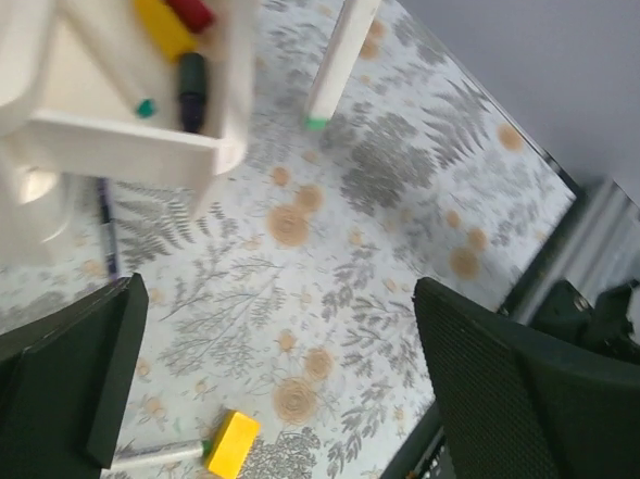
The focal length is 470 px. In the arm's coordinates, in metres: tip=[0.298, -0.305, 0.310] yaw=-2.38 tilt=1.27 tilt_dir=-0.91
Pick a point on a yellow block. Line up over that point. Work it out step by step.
Yellow block: at (239, 429)
Going straight down, the gripper lands at: (172, 362)
Gap right in the image ~ 0.057 m
Gap up in the image ~ -0.053 m
Image right, in the arm's axes = (cos(yaw), sin(yaw)) = (cos(-2.38), sin(-2.38)) = (-0.724, -0.690)
Image up, in the arm's axes = (-sin(yaw), cos(yaw)) = (0.690, -0.724)
Move = gap right * image right + gap up * image up = 0.057 * (-0.724, -0.690) + (-0.053) * (0.690, -0.724) = (-0.078, -0.001) m
New position = tip + move = (0.298, -0.305) + (-0.078, -0.001) = (0.220, -0.306) m
Length of the move = sqrt((-0.078)**2 + (-0.001)**2) = 0.078 m
Lined up before the move (within 0.02 m)? 0.078 >= 0.02, so no
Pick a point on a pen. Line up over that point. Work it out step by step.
Pen: at (108, 229)
Going straight down, the gripper lands at: (172, 362)
Gap right in the image ~ -0.069 m
Gap up in the image ~ 0.114 m
Image right, in the arm's axes = (cos(yaw), sin(yaw)) = (cos(-2.38), sin(-2.38)) = (-0.724, -0.690)
Image up, in the arm's axes = (-sin(yaw), cos(yaw)) = (0.690, -0.724)
Move = gap right * image right + gap up * image up = -0.069 * (-0.724, -0.690) + 0.114 * (0.690, -0.724) = (0.129, -0.035) m
New position = tip + move = (0.298, -0.305) + (0.129, -0.035) = (0.427, -0.340) m
Length of the move = sqrt(0.129**2 + (-0.035)**2) = 0.134 m
Lined up before the move (within 0.02 m)? 0.134 >= 0.02, so no
